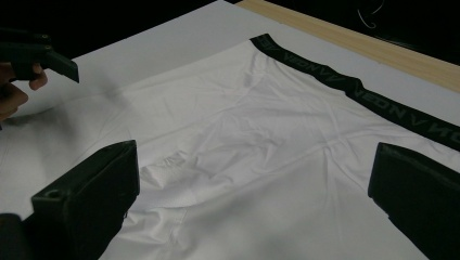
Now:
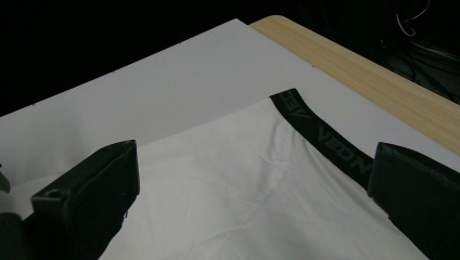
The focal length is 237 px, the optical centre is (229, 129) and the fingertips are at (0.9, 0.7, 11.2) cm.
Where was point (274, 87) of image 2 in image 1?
[252, 35]
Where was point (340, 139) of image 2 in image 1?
[299, 58]
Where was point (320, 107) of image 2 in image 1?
[286, 44]
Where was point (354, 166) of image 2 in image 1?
[307, 68]
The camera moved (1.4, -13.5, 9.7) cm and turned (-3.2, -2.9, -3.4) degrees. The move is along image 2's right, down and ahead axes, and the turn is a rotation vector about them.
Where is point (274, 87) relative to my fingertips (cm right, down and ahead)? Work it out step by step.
Match in image 1: (252, 35)
Lens distortion: small
With the camera's turn undone = (252, 35) rotated by (3.2, 2.9, 3.4) degrees = (271, 21)
Shift in y = 21 - 87 = -66 px
Pixels from centre = 21 - 129 = -108 px
Depth = (focal length × move down - pixels from centre × move ahead) / shift = (237 × (-13.5) - (-108) × 9.7) / (-66) = (-3199.5 - (-1047.6)) / (-66) = -2151.9 / (-66) = 32.6 cm
Right of the camera = (x - centre x) × depth / focal length = (274 - 229) × 32.6 / 237 = 6.2 cm
Down from the camera = (y - centre y) × depth / focal length = (87 - 129) × 32.6 / 237 = -5.8 cm
Offset = (right, down, depth) - fingertips = (6.2, -5.8, 32.6) - (0.9, 0.7, 11.2) = (5.3, -6.5, 21.4) cm
Between the fingers? no
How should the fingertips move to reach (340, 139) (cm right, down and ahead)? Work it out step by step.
Match in image 1: (299, 58)
Lens distortion: small
With the camera's turn undone = (299, 58) rotated by (3.2, 2.9, 3.4) degrees = (318, 47)
Shift in y = 47 - 139 = -92 px
Pixels from centre = 47 - 129 = -82 px
Depth = (focal length × move down - pixels from centre × move ahead) / shift = (237 × (-13.5) - (-82) × 9.7) / (-92) = (-3199.5 - (-795.4)) / (-92) = -2404.1 / (-92) = 26.1 cm
Right of the camera = (x - centre x) × depth / focal length = (340 - 229) × 26.1 / 237 = 12.2 cm
Down from the camera = (y - centre y) × depth / focal length = (139 - 129) × 26.1 / 237 = 1.1 cm
Offset = (right, down, depth) - fingertips = (12.2, 1.1, 26.1) - (0.9, 0.7, 11.2) = (11.3, 0.4, 14.9) cm
Between the fingers? no
